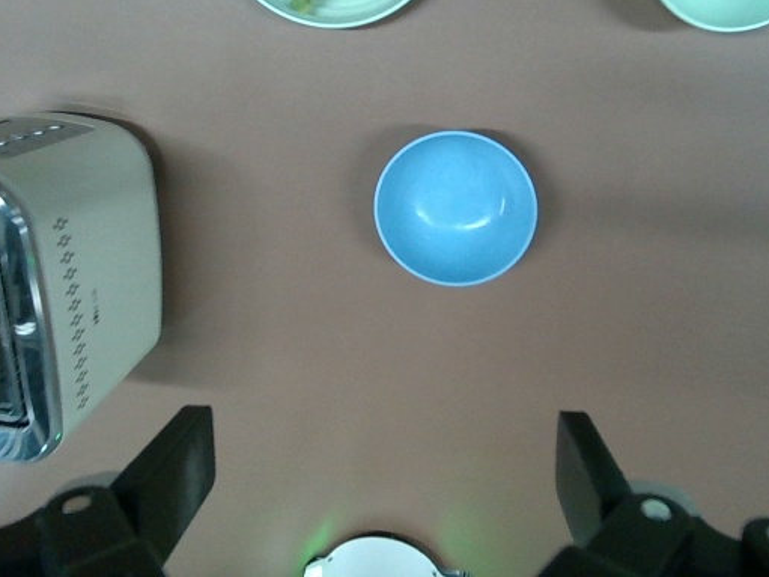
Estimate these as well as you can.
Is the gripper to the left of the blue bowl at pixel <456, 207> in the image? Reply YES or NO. YES.
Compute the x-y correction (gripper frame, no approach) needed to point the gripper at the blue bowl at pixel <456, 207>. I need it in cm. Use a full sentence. The in-plane displacement from the gripper axis to the blue bowl at pixel <456, 207> amounts to 4.0 cm to the right and 4.3 cm up.
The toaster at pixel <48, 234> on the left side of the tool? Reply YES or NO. YES.
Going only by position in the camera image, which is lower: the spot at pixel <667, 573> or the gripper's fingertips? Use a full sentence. The spot at pixel <667, 573> is lower in the camera image.
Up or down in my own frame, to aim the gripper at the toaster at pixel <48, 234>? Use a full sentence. In the gripper frame, the vertical direction toward the toaster at pixel <48, 234> is up.
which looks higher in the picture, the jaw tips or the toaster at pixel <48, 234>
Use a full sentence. In the picture, the toaster at pixel <48, 234> appears higher than the jaw tips.
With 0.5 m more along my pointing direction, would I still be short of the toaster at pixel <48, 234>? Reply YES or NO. NO.
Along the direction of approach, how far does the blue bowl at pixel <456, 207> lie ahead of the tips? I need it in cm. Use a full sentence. Counting only the direction the gripper points, the blue bowl at pixel <456, 207> is ahead of the jaw tips by 37.0 cm.
